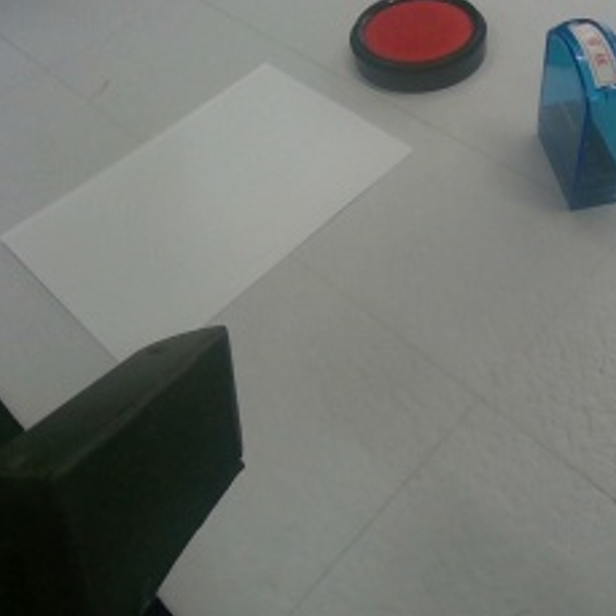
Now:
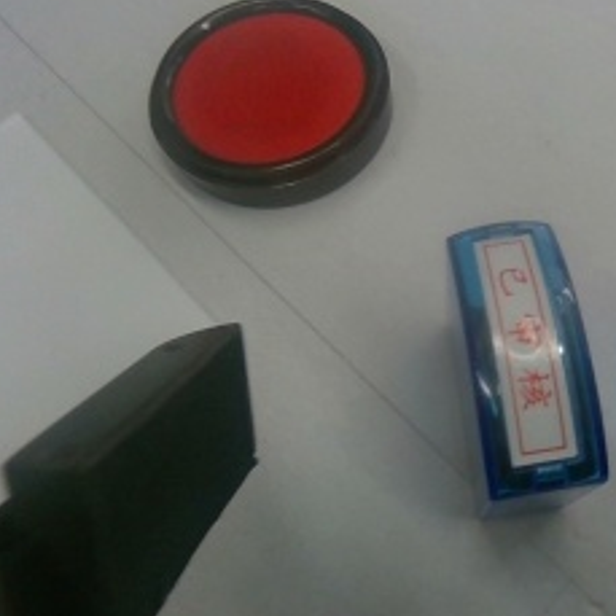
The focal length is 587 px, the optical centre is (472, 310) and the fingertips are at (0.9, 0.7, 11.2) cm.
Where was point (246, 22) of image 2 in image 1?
[402, 4]
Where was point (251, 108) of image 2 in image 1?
[409, 39]
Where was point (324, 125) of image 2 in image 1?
[453, 45]
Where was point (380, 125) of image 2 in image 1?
[482, 47]
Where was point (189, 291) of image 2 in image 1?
[383, 129]
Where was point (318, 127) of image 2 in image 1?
[450, 46]
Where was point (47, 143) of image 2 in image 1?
[286, 74]
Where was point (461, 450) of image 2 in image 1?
[554, 183]
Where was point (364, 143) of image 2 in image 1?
[474, 56]
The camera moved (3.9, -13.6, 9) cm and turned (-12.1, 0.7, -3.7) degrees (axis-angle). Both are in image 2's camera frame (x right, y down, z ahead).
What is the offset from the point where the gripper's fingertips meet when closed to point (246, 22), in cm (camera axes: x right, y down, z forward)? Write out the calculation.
Same point in image 1: (402, 4)
Lens distortion: small
With the camera's turn undone = (402, 4) rotated by (12.1, -0.7, 3.7) degrees = (411, -182)
Disparity in y = -182 - 22 = -204 px
Pixels from centre = -182 - 310 = -492 px
Depth = (focal length * move down - pixels from centre * move ahead) / disparity = (587 * (-13.6) - (-492) * 9) / (-204) = (-7983.2 - (-4428)) / (-204) = -3555.2 / (-204) = 17.4 cm
Right of the camera = (x - centre x) * depth / focal length = (246 - 472) * 17.4 / 587 = -6.7 cm
Down from the camera = (y - centre y) * depth / focal length = (22 - 310) * 17.4 / 587 = -8.5 cm
Offset = (right, down, depth) - fingertips = (-6.7, -8.5, 17.4) - (0.9, 0.7, 11.2) = (-7.6, -9.2, 6.2) cm
If I closed now, would that point be between the fingertips? no
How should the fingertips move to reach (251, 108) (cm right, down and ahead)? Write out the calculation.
Same point in image 1: (409, 39)
Lens distortion: small
With the camera's turn undone = (409, 39) rotated by (12.1, -0.7, 3.7) degrees = (417, -135)
Disparity in y = -135 - 108 = -243 px
Pixels from centre = -135 - 310 = -445 px
Depth = (focal length * move down - pixels from centre * move ahead) / disparity = (587 * (-13.6) - (-445) * 9) / (-243) = (-7983.2 - (-4005)) / (-243) = -3978.2 / (-243) = 16.4 cm
Right of the camera = (x - centre x) * depth / focal length = (251 - 472) * 16.4 / 587 = -6.2 cm
Down from the camera = (y - centre y) * depth / focal length = (108 - 310) * 16.4 / 587 = -5.6 cm
Offset = (right, down, depth) - fingertips = (-6.2, -5.6, 16.4) - (0.9, 0.7, 11.2) = (-7.1, -6.3, 5.2) cm
If I closed now, would that point be between the fingertips? no
